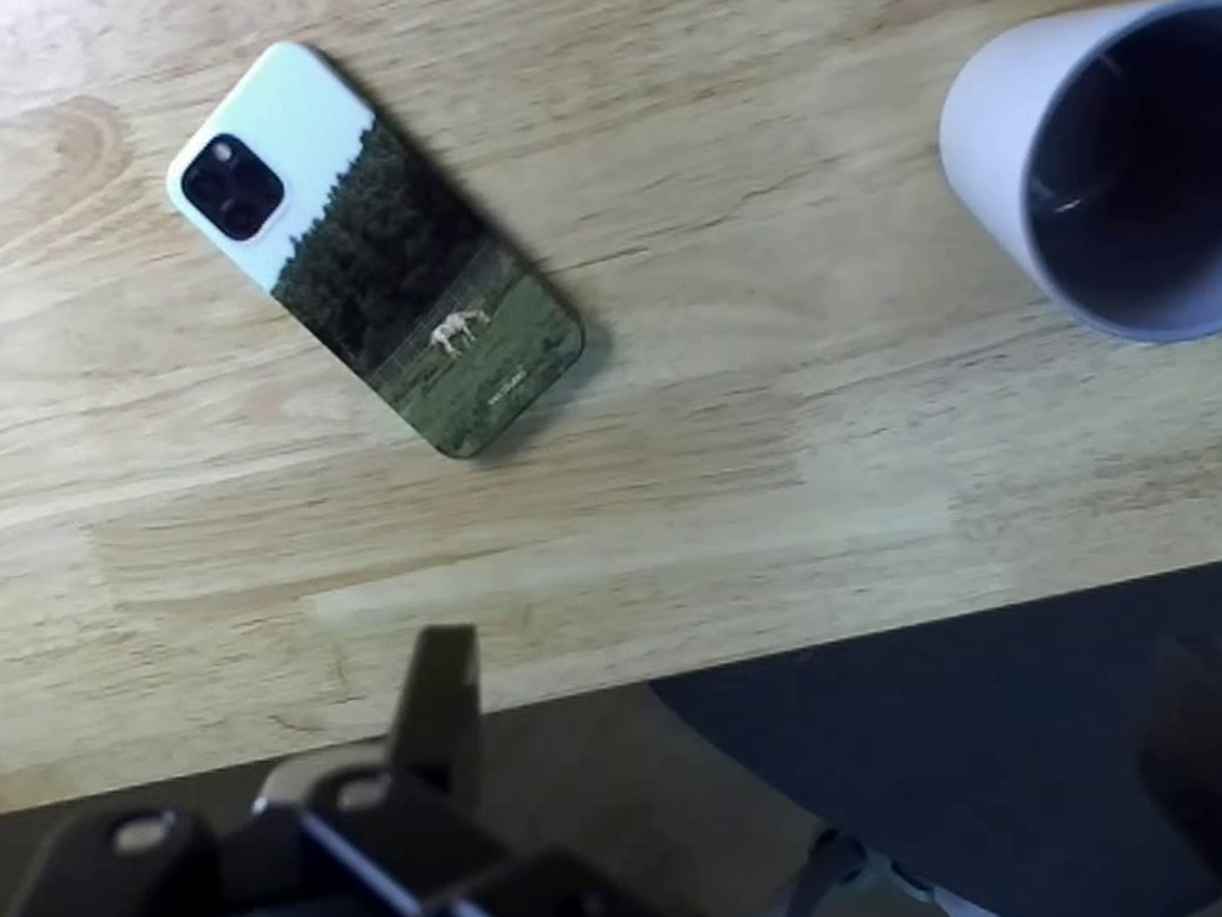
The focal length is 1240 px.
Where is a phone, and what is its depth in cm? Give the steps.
Pixel: (304, 187)
Edge pixels: (218, 105), (531, 403)
Size in pixels = sqrt((531 - 218)**2 + (403 - 105)**2) = 432 px
Actual size ~ 14.8 cm
Depth = focal length * actual size / size in pixels = 1240 * 14.8 / 432 = 42.5 cm
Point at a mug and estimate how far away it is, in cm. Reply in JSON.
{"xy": [1156, 124], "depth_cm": 40.6}
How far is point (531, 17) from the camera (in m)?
0.42
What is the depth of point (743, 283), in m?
0.45
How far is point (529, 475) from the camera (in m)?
0.48
